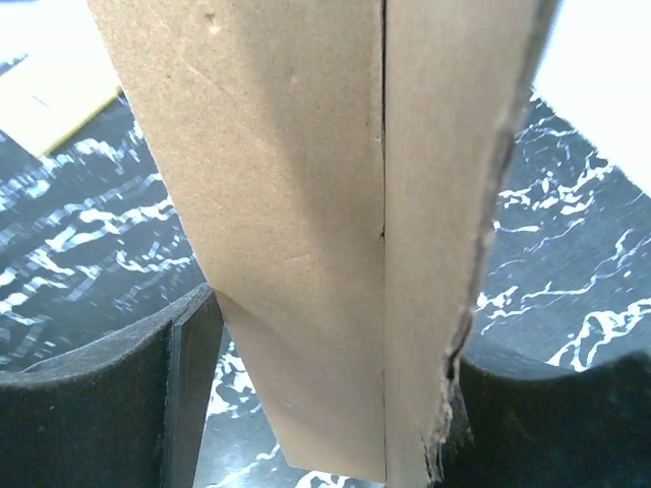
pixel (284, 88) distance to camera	8.8 cm
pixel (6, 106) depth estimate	52.5 cm
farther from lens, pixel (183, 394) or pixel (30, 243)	pixel (30, 243)
